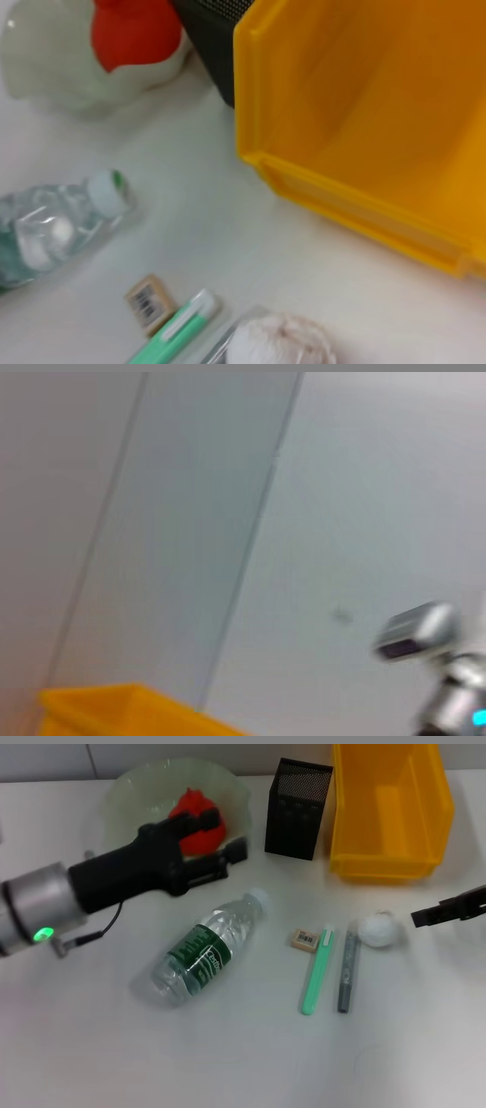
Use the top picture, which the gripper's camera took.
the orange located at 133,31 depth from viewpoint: 0.362 m
